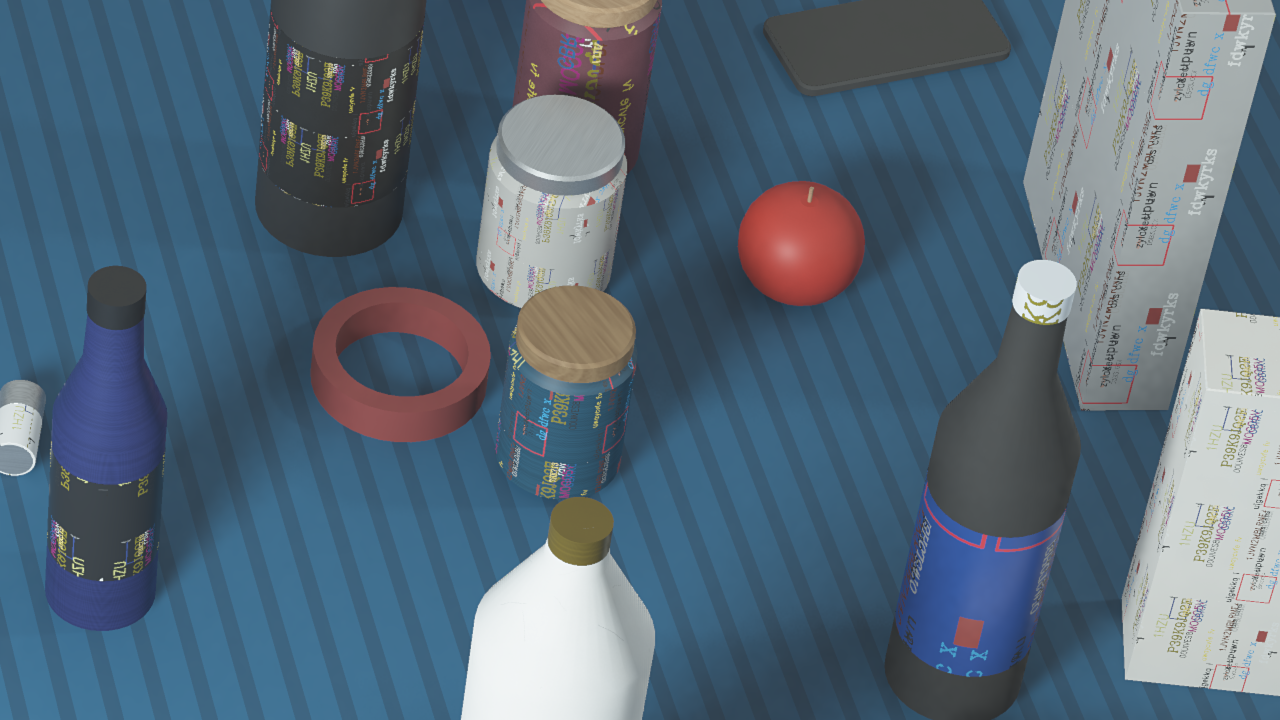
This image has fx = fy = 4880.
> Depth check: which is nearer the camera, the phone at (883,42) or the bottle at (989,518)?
bottle
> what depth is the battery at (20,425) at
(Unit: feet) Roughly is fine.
9
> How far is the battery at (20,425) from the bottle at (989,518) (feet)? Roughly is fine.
2
